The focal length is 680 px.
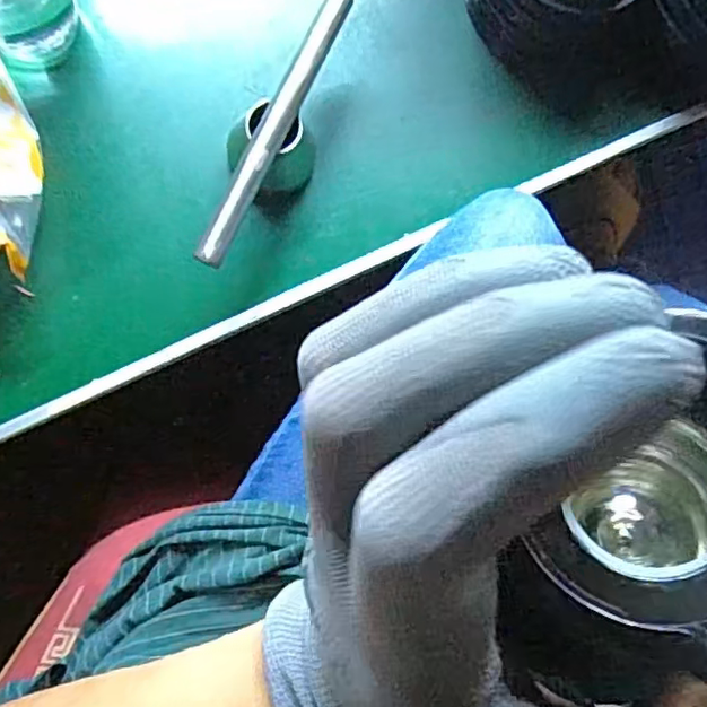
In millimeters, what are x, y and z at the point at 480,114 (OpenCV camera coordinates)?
(98, -184, 525)

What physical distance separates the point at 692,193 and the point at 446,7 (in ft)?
1.927

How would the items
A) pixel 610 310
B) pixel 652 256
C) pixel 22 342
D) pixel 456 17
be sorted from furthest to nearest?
pixel 652 256, pixel 456 17, pixel 22 342, pixel 610 310

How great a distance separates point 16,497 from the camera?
21.16 inches

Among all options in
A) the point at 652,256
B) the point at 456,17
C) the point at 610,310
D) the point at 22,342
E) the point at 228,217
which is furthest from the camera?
the point at 652,256

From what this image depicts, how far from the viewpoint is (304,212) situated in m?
0.511

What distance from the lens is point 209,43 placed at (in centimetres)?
51.0

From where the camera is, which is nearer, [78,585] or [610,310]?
[610,310]

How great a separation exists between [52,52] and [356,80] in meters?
0.216

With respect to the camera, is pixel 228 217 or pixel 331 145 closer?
pixel 228 217

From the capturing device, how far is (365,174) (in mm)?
516

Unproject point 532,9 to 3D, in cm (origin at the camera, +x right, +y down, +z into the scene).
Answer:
(12.7, -24.4, 48.3)

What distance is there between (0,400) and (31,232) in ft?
0.394

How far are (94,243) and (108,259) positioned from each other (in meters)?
0.015

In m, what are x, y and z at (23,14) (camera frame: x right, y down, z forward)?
(-0.220, -0.226, 0.461)

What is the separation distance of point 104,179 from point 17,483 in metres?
0.247

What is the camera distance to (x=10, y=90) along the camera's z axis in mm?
466

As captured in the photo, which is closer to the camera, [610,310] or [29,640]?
[610,310]

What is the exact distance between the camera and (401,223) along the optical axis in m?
0.518

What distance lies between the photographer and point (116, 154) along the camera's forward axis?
0.498 metres

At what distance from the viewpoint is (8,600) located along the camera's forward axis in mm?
534

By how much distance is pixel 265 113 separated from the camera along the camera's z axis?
1.468ft

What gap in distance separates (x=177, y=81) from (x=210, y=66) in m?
0.027
